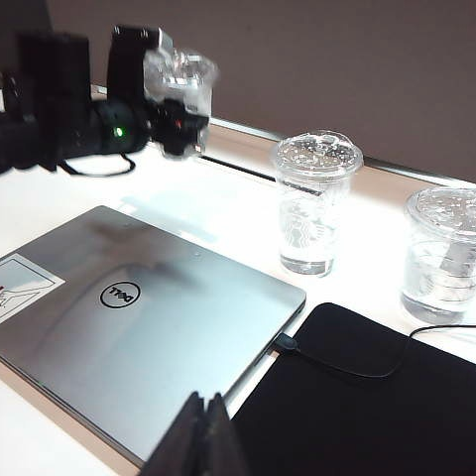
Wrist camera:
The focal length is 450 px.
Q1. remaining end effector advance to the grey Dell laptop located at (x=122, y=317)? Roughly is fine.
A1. 27cm.

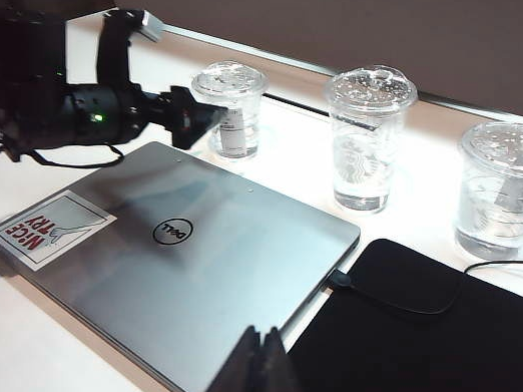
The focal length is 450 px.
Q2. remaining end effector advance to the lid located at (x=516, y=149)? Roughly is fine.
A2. 31cm.

